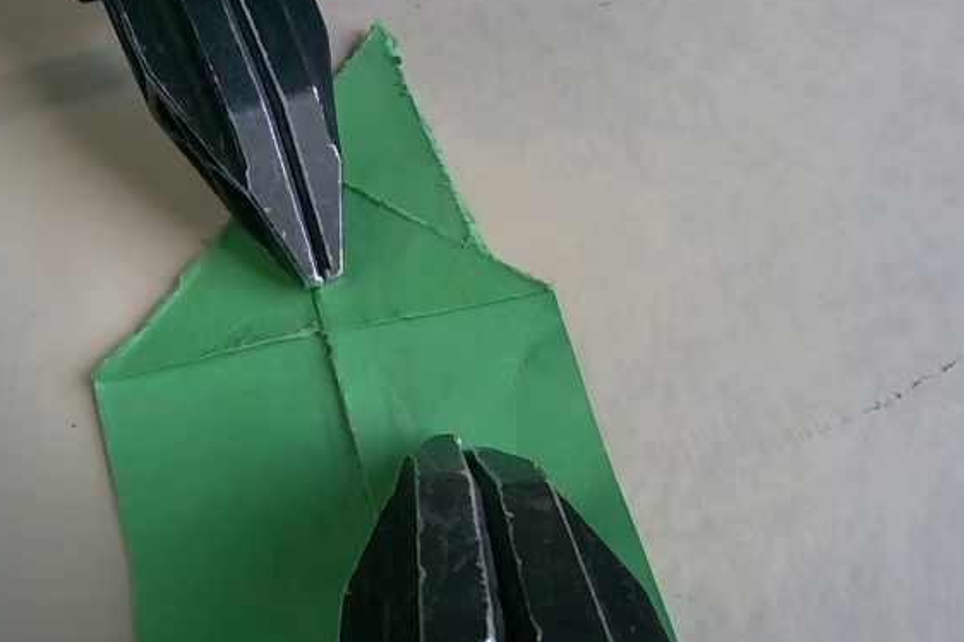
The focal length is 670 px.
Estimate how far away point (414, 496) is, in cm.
7.6
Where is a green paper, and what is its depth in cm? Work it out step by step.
Pixel: (266, 404)
Endpoints: (114, 476), (556, 306)
Span in pixels = sqrt((556 - 114)^2 + (476 - 306)^2) = 474 px
Actual span ≈ 7.8 cm
Distance from the camera = focal length * actual span / span in pixels = 670 * 7.8 / 474 = 11.0 cm
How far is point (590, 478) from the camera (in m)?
0.106
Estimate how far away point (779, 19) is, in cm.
14.5
